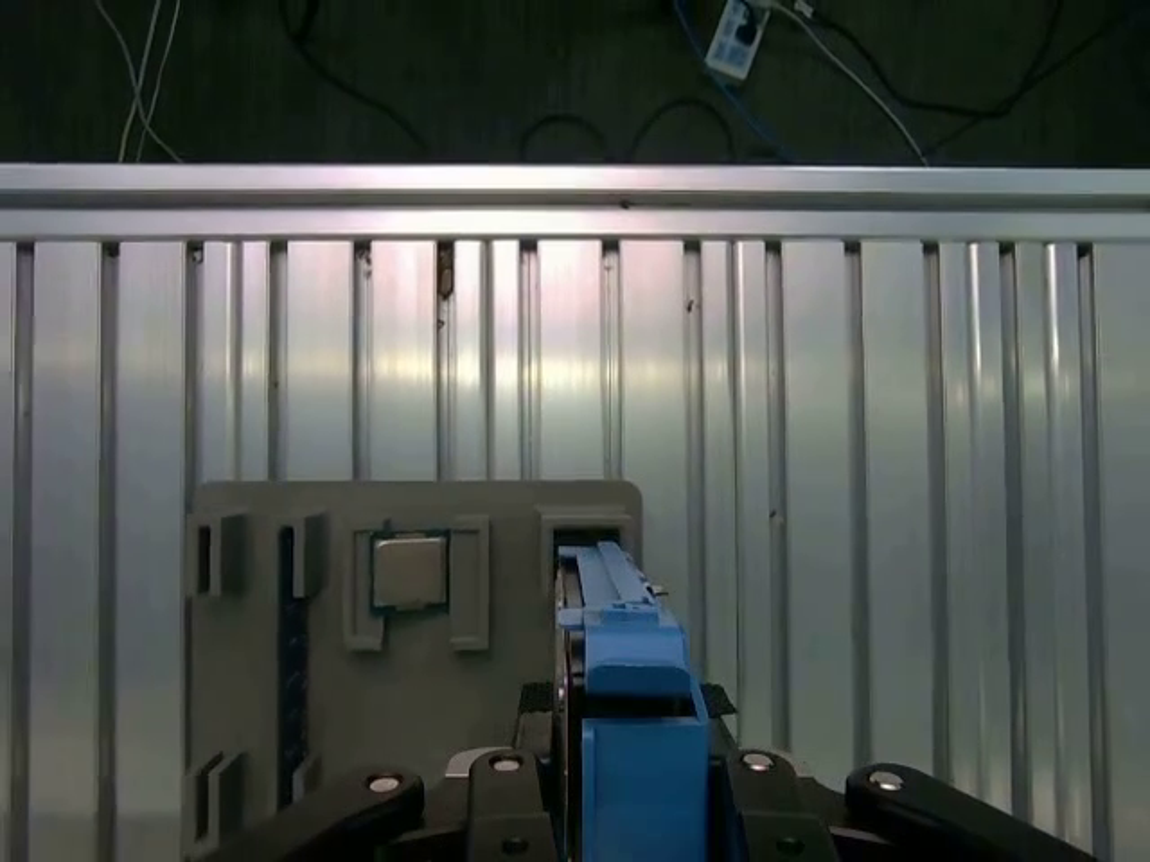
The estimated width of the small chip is 3.3 centimeters.
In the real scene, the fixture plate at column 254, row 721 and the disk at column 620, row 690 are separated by 26.9 centimeters, point to point.
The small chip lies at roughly 32.1 centimeters from the camera.
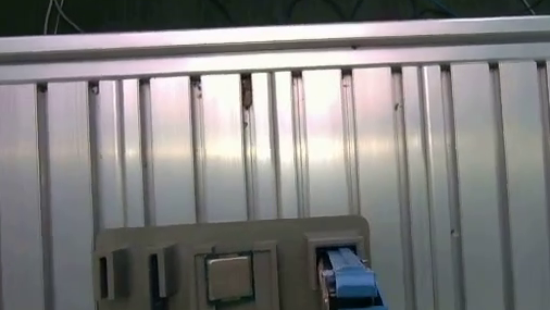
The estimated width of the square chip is 3.2 centimeters.
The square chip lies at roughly 31.7 centimeters from the camera.
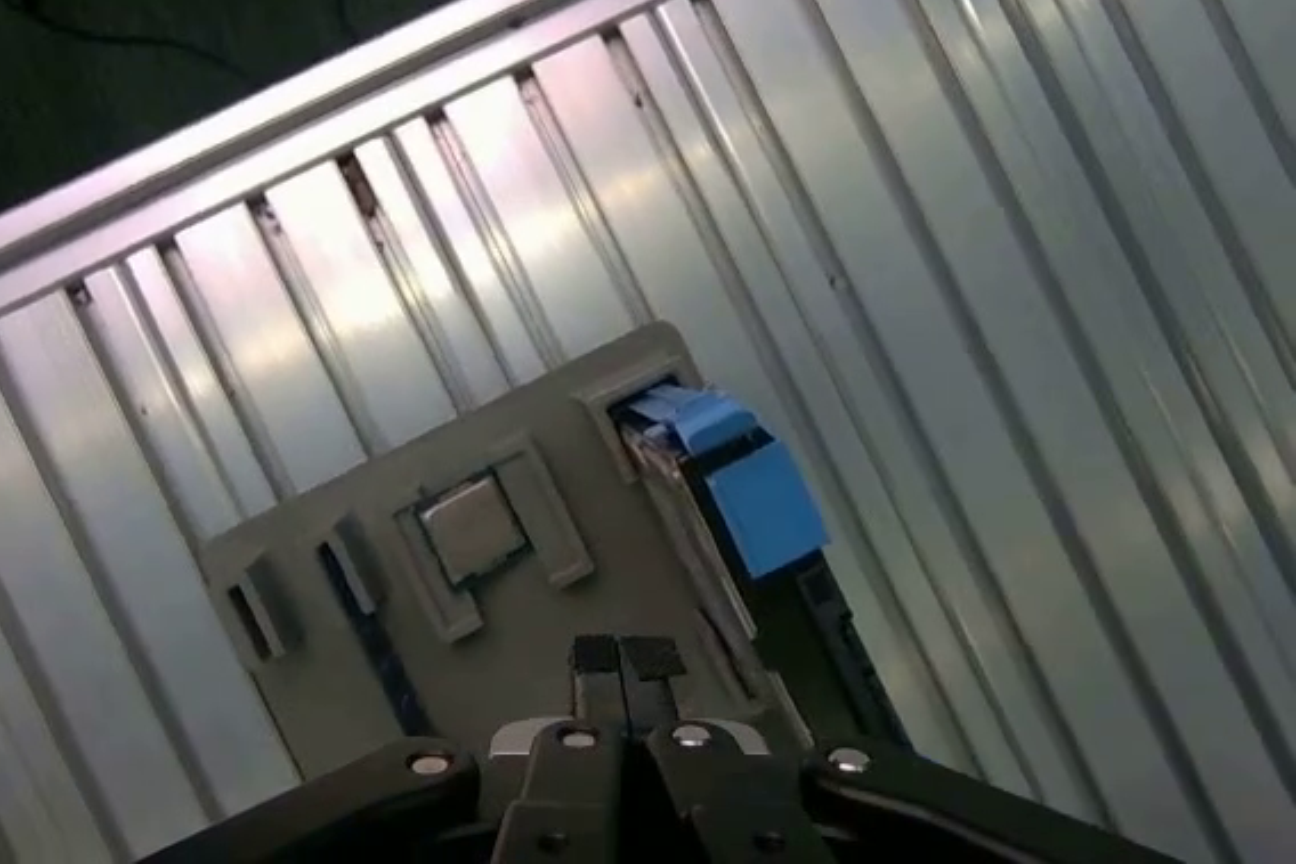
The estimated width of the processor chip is 3.3 centimeters.
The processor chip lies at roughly 34.4 centimeters from the camera.
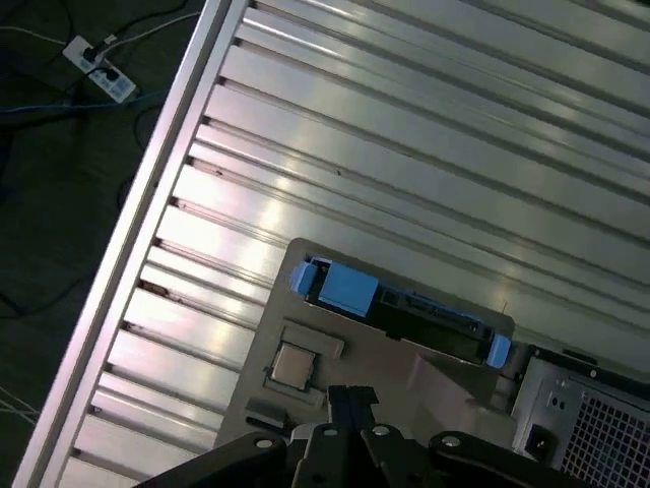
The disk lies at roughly 21.1 centimeters from the camera.
